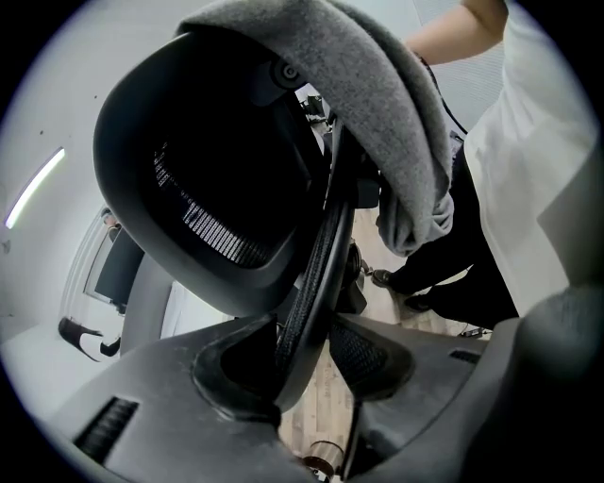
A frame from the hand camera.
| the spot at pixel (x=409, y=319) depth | 809 millimeters |
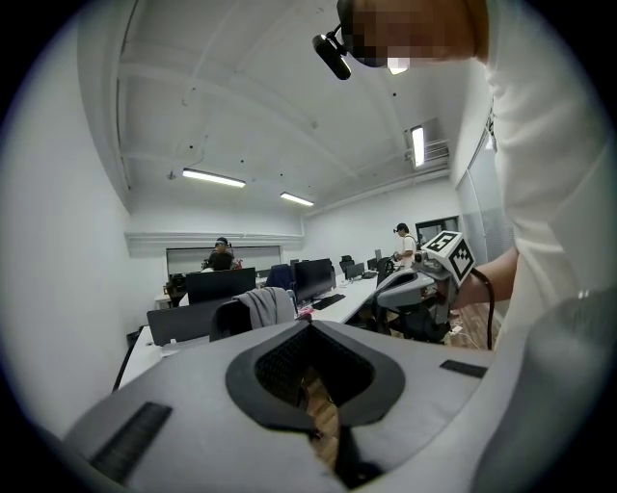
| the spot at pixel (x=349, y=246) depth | 4997 millimeters |
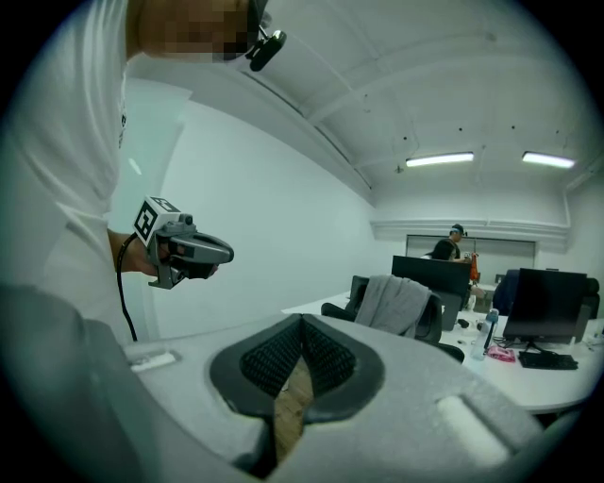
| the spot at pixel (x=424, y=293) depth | 294 millimeters |
